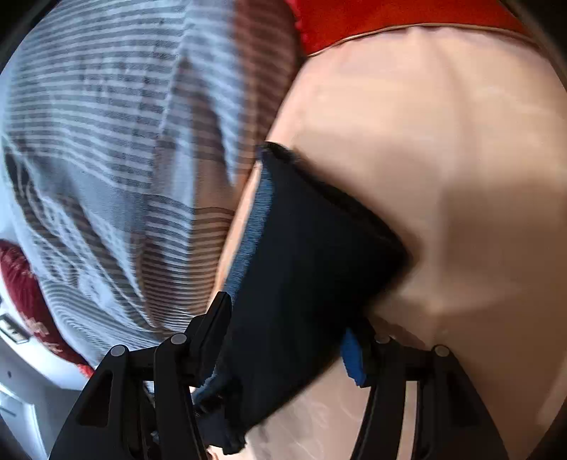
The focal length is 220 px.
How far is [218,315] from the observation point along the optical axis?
0.097 metres

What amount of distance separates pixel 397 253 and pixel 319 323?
61mm

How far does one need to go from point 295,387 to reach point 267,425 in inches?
3.89

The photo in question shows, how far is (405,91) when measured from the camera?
0.284ft

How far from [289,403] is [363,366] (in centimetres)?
13.0

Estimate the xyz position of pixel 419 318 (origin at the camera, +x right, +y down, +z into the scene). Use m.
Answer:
(0.067, 0.037, 0.084)

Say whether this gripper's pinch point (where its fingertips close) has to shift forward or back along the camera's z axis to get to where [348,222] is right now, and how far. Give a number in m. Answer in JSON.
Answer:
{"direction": "back", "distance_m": 0.026}

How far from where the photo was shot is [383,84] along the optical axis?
0.321 ft

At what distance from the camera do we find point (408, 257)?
92 millimetres

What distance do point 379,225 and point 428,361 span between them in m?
0.070

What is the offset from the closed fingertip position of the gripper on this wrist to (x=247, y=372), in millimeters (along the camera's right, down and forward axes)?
(-32, 91, 52)

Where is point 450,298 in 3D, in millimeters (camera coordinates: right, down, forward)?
(76, 25, 72)

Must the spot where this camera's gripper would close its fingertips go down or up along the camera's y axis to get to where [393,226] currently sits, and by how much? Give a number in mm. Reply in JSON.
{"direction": "up", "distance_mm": 44}

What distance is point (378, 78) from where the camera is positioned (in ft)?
0.329

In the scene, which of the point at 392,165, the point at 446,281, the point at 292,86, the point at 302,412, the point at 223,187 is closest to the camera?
the point at 446,281

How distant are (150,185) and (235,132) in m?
0.110

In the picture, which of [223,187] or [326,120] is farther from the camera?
[223,187]

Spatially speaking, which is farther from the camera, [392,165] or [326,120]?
[326,120]

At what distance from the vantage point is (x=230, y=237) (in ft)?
0.890

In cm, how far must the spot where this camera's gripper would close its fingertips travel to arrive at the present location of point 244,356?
9.9

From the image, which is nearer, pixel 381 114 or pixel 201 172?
pixel 381 114

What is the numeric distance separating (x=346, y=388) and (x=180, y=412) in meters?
0.105

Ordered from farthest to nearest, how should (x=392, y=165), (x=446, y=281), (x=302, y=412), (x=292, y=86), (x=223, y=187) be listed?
1. (x=223, y=187)
2. (x=292, y=86)
3. (x=302, y=412)
4. (x=392, y=165)
5. (x=446, y=281)

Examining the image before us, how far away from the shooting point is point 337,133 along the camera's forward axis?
0.132 metres

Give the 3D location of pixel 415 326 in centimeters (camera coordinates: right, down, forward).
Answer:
(6.6, 4.1, 8.5)

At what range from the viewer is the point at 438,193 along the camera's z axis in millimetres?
79

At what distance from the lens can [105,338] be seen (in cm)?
42.1
